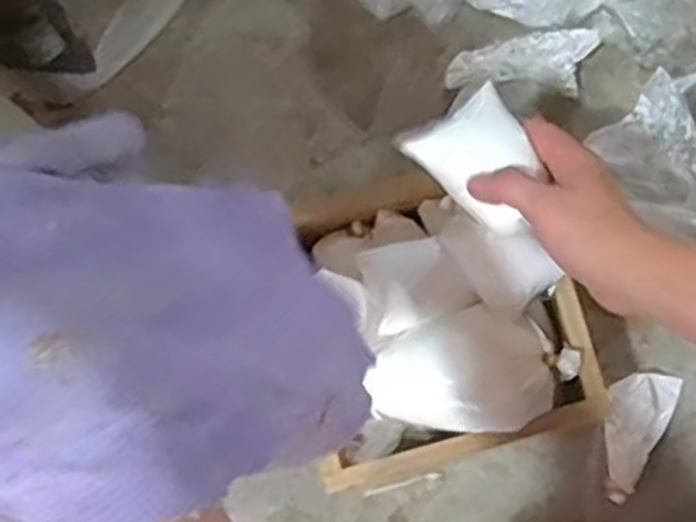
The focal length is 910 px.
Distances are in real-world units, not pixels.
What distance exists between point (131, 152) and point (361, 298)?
240mm

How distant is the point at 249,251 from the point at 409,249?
0.235 meters

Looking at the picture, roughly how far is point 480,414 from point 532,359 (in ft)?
0.150

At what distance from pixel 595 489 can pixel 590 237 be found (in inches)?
9.41

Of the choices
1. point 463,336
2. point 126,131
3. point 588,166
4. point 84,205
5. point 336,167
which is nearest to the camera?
point 84,205

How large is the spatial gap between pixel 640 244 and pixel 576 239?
35 millimetres

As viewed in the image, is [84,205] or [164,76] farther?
[164,76]

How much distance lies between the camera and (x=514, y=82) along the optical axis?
68.2 cm

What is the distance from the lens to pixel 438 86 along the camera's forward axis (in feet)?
2.343

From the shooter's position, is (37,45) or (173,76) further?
(173,76)

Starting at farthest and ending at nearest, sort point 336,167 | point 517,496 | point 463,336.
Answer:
point 336,167 → point 517,496 → point 463,336

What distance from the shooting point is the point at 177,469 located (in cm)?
26.4

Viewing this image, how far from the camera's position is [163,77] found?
2.422 ft

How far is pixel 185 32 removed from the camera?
0.744 m

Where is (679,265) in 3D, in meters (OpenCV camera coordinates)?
(0.158, 0.002, 0.412)

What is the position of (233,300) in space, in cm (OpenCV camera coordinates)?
(-3.9, 1.5, 33.8)

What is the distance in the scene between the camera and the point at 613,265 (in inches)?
17.41

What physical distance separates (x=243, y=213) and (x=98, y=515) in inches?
5.59

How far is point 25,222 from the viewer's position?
0.902 ft

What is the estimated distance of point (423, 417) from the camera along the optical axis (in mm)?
553

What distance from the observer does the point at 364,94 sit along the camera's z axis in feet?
2.332

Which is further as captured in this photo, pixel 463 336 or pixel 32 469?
pixel 463 336

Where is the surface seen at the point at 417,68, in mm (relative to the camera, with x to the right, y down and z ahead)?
(57, -151, 720)
